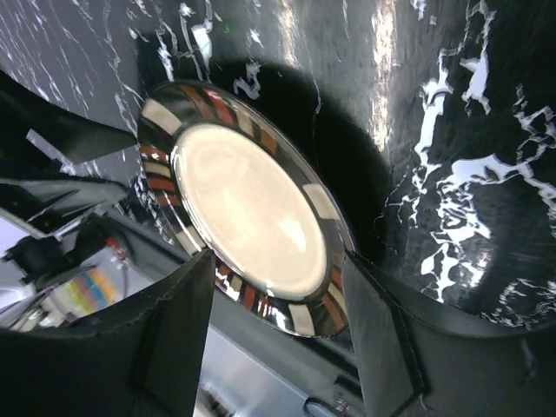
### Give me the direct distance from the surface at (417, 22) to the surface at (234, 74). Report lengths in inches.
Close to 4 inches.

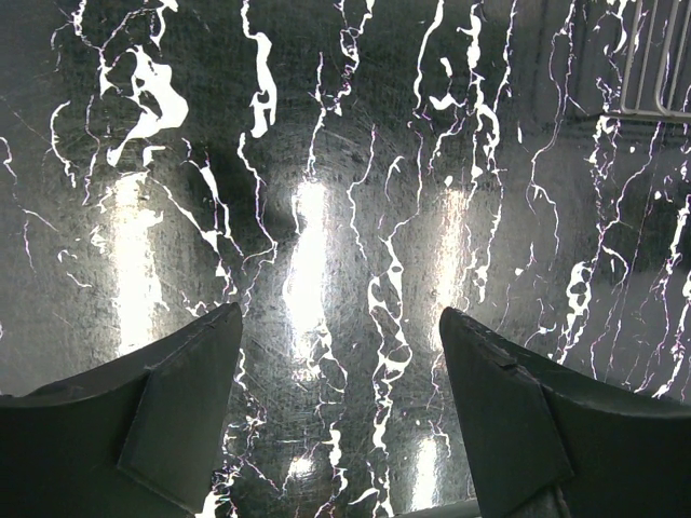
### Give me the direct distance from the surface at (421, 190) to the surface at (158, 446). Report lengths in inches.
Close to 9 inches.

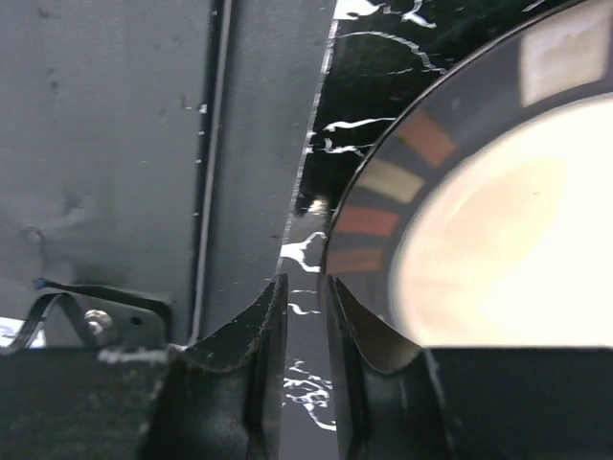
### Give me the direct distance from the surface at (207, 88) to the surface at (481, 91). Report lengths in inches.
Close to 4 inches.

